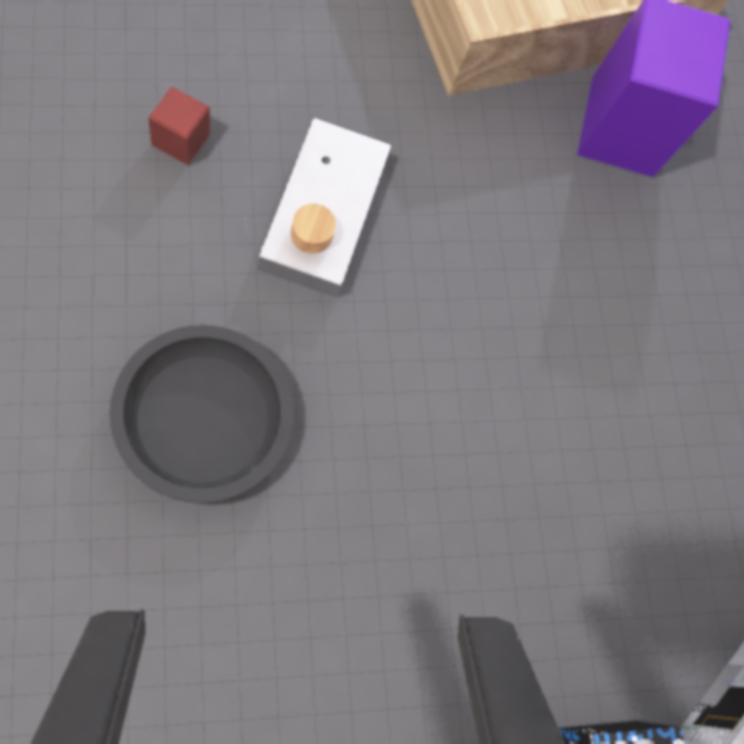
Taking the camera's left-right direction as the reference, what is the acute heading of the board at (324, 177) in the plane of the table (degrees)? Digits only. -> 72
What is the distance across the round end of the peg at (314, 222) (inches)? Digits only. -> 0.7
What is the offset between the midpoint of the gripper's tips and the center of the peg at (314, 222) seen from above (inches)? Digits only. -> 6.3
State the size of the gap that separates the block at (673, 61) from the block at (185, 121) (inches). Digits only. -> 6.4
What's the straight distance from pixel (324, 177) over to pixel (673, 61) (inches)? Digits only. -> 5.6
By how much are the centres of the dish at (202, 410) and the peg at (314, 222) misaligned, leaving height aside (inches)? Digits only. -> 3.3
